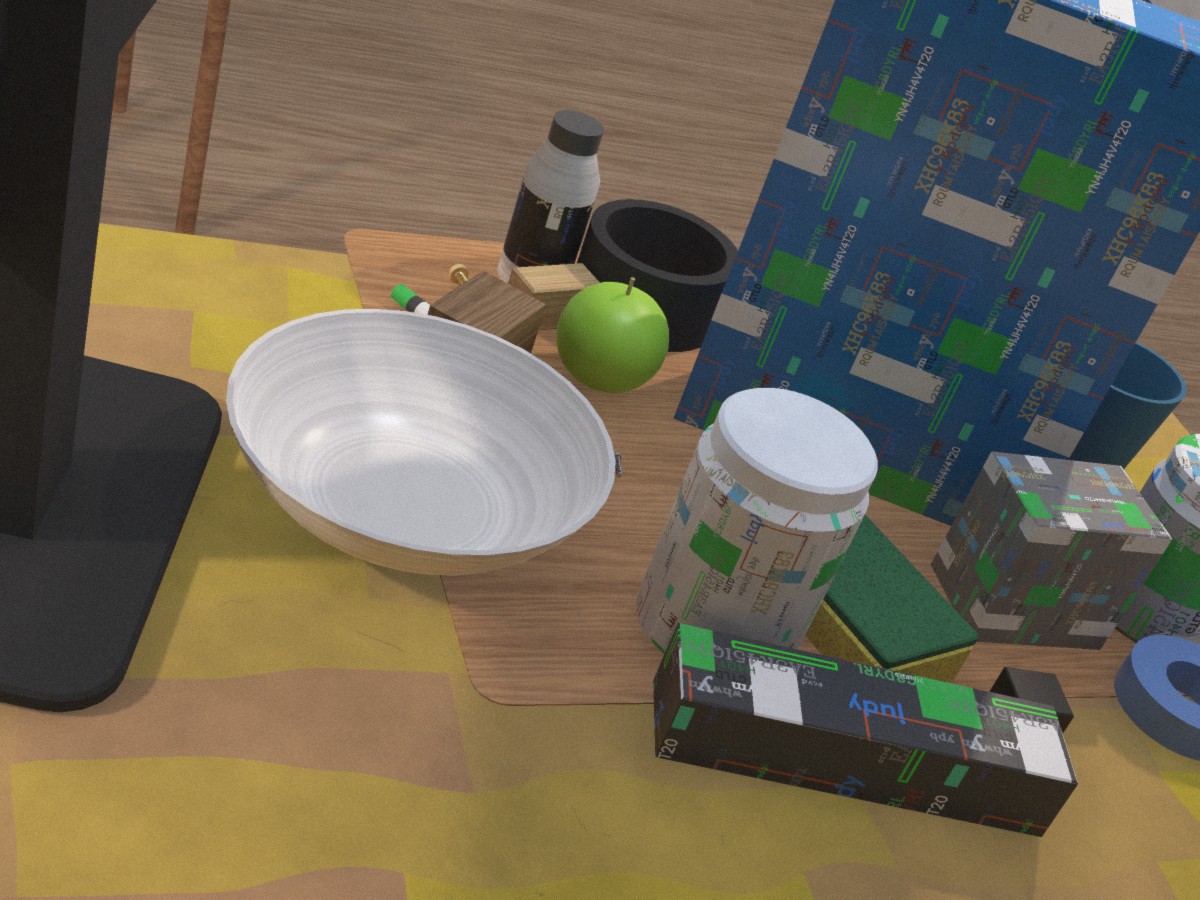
[request] Depth to the box at column 1048, row 551, please.
(a) 11 inches
(b) 52 inches
(c) 30 inches
(d) 18 inches
[reply] (c)
[request] Please compute the straight-line distance between the bottle at column 555, row 196 and the box at column 1048, row 551.
(a) 23 inches
(b) 40 inches
(c) 13 inches
[reply] (c)
[request] how far past the jar at column 759, row 520 is the surface at column 552, row 227, depth-wise
(a) 5 inches
(b) 10 inches
(c) 48 inches
(d) 22 inches
[reply] (b)
[request] The surface at column 594, row 170 — depth?
(a) 36 inches
(b) 22 inches
[reply] (a)
